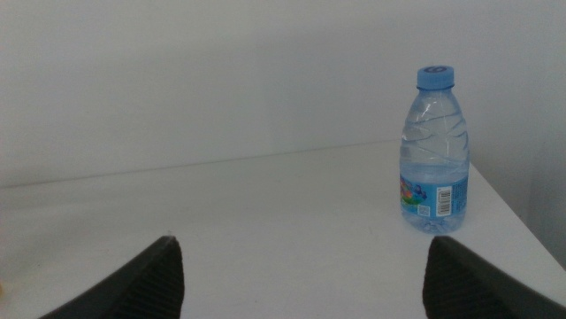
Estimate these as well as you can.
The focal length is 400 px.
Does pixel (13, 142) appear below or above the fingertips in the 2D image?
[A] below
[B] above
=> [B] above
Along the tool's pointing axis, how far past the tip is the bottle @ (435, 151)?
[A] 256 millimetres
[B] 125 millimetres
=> [A] 256 millimetres
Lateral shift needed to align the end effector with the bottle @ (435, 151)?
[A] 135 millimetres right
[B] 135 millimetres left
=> [A] 135 millimetres right
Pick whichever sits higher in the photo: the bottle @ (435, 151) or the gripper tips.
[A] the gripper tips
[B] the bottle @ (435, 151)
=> [B] the bottle @ (435, 151)
